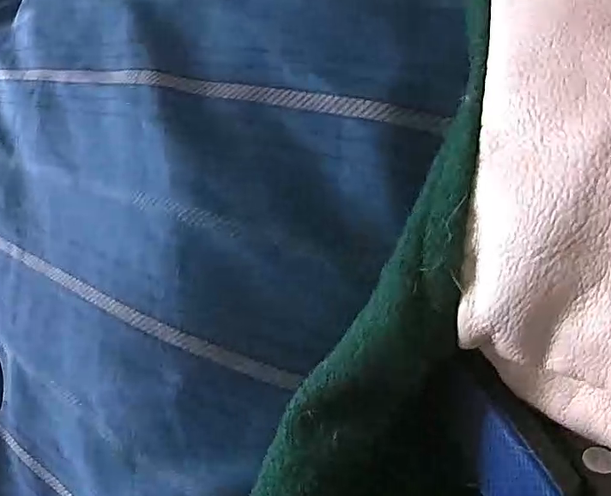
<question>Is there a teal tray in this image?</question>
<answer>No</answer>
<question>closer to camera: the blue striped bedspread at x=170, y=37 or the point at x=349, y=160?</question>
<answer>The point at x=349, y=160</answer>
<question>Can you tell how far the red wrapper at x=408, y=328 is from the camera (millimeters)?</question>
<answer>Not in view</answer>
